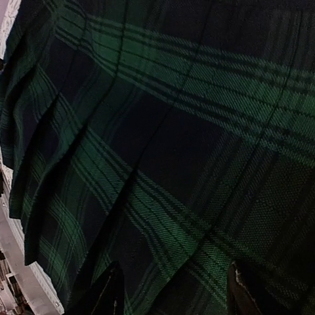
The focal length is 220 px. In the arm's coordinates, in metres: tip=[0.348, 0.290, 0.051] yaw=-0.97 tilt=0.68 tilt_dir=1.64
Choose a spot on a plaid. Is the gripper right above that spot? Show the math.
Plaid: at (190, 144)
Going straight down, the gripper lands at: (196, 251)
Offset right in the image: about -0.009 m
Offset up in the image: about 0.054 m
Image right, in the arm's axes = (cos(yaw), sin(yaw)) = (cos(-0.97), sin(-0.97)) = (0.565, -0.825)
Image up, in the arm's axes = (-sin(yaw), cos(yaw)) = (0.825, 0.565)
Move = offset right * image right + offset up * image up = -0.009 * (0.565, -0.825) + 0.054 * (0.825, 0.565) = (0.039, 0.038) m
New position = tip + move = (0.348, 0.290) + (0.039, 0.038) = (0.387, 0.328) m
Length of the move = sqrt(0.039^2 + 0.038^2) = 0.054 m
Lined up (within 0.02 m)? 0.054 >= 0.02, so no
